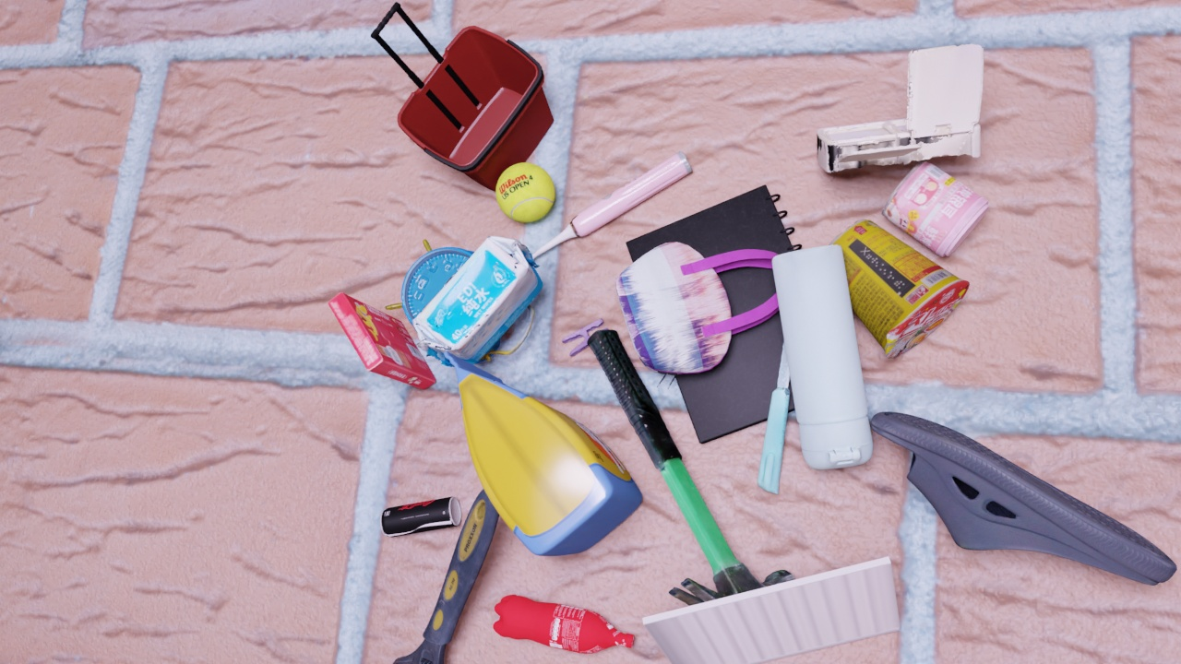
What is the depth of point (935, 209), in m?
0.792
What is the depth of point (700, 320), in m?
0.816
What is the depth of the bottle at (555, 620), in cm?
83.8
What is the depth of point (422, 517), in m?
0.887
